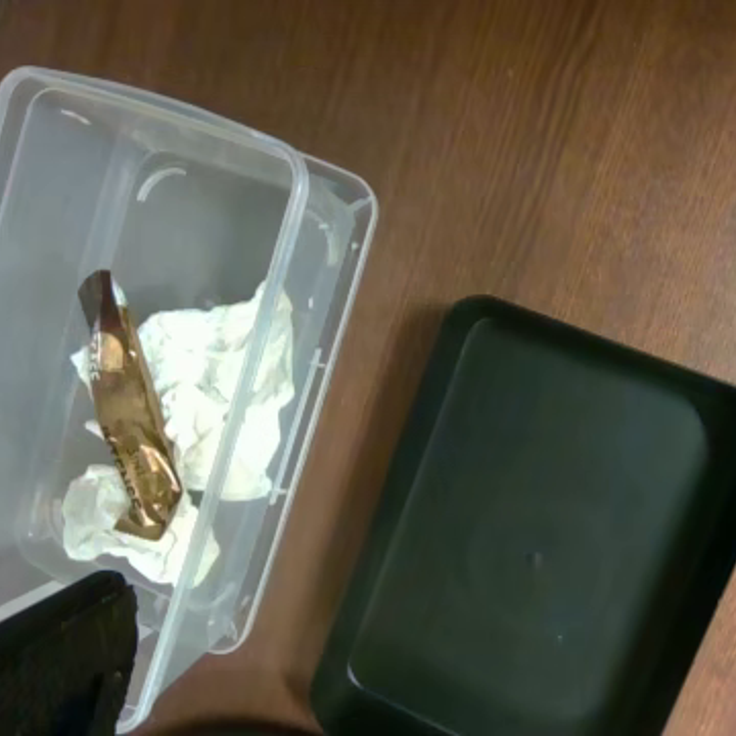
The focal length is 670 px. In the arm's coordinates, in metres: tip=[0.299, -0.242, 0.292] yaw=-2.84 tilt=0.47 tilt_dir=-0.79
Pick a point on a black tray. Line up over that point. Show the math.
Black tray: pixel (583, 467)
Where the gripper would land: (569, 421)
Offset right in the picture ≈ 0.007 m
Offset up in the picture ≈ -0.026 m
Picture right, in the arm's axes = (cos(yaw), sin(yaw)) = (cos(-2.84), sin(-2.84)) = (-0.955, -0.297)
Picture up, in the arm's axes = (-sin(yaw), cos(yaw)) = (0.297, -0.955)
Move = offset right * picture right + offset up * picture up = 0.007 * (-0.955, -0.297) + (-0.026) * (0.297, -0.955) = (-0.014, 0.023) m
New position = tip + move = (0.299, -0.242) + (-0.014, 0.023) = (0.285, -0.219) m
Distance to move = sqrt((-0.014)^2 + 0.023^2) = 0.027 m
Lined up to begin with (within 0.02 m)? 0.027 >= 0.02, so no
